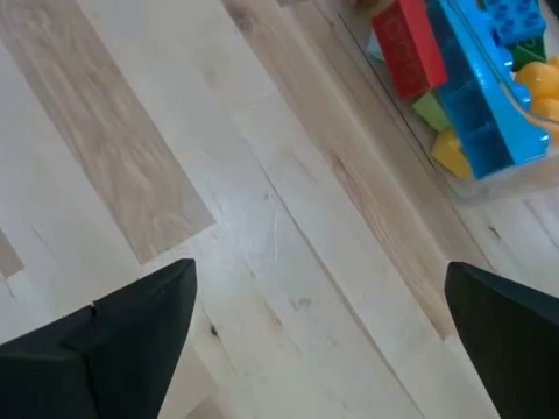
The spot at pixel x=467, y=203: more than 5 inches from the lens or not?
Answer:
Yes.
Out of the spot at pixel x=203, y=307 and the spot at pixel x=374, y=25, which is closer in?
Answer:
The spot at pixel x=203, y=307.
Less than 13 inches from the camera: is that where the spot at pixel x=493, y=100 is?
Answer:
Yes.
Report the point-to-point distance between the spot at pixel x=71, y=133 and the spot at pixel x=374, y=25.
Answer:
8.5 inches.
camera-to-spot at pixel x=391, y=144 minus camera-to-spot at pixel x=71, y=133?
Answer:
3.2 inches.
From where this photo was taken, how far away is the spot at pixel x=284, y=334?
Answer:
8.4 inches.
